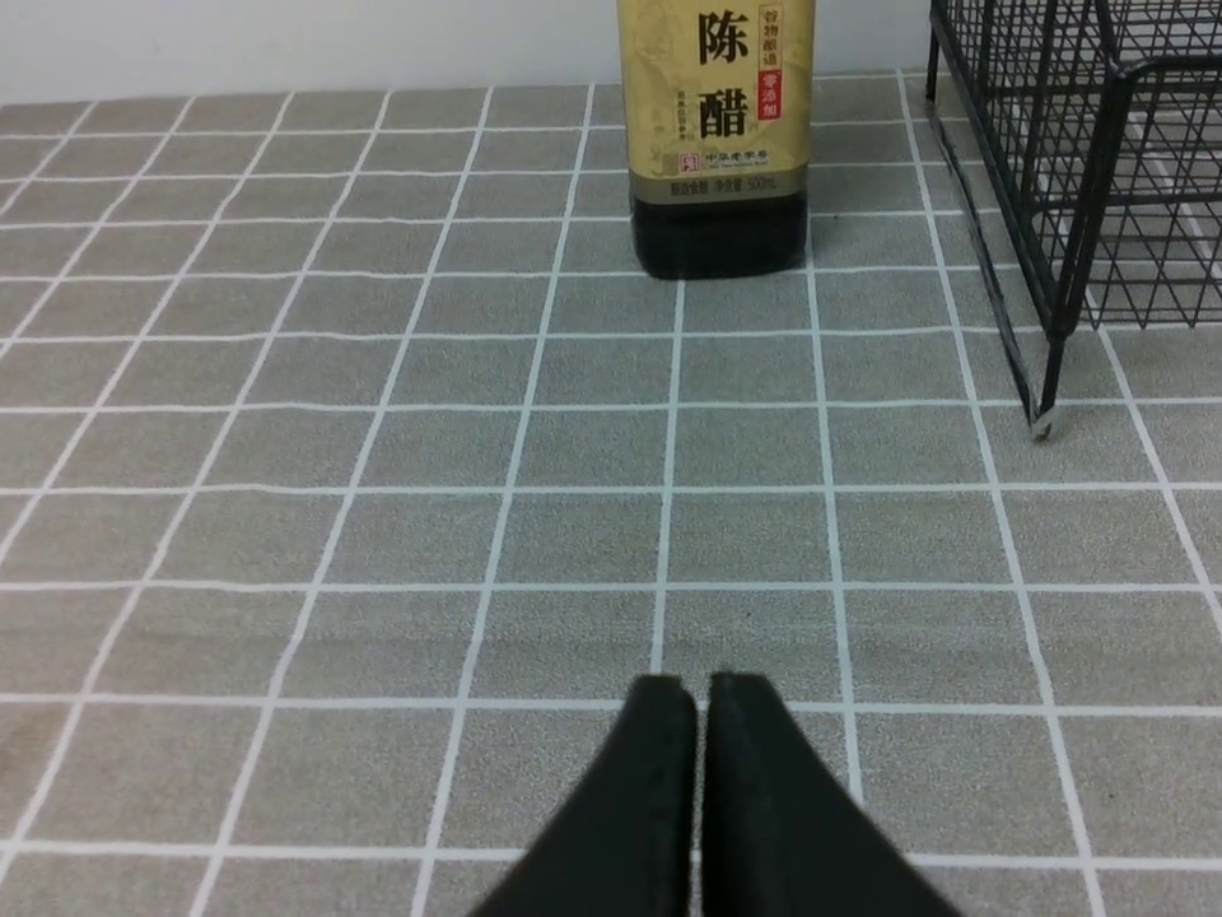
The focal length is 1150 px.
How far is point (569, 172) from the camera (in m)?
0.48
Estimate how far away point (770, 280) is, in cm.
42.0
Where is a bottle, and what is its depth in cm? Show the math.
Position in the image: (717, 52)
Edges: (626, 139), (808, 139)
Apparent span = 808 - 626 = 182 px
Real span ≈ 6.1 cm
Depth = focal length × real span / apparent span = 1150 × 6.1 / 182 = 38.5 cm
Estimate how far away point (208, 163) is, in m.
0.50
